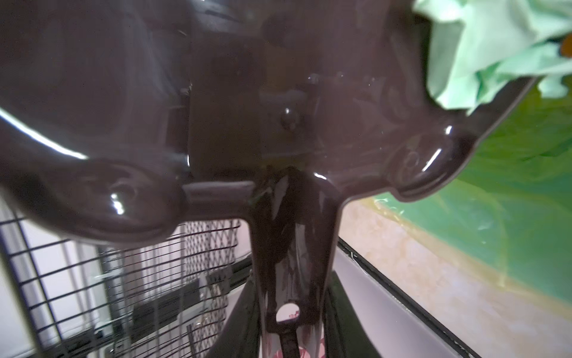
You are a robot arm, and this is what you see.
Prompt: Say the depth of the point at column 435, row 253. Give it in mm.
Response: about 331 millimetres

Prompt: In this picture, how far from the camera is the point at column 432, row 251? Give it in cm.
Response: about 33.5 centimetres

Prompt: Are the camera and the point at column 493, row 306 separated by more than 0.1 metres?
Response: yes

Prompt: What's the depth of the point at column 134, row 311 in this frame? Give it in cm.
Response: about 27.1 centimetres

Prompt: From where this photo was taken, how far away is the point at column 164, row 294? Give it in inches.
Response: about 11.9 inches

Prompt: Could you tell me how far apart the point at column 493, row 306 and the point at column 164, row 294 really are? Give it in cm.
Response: about 48.0 centimetres

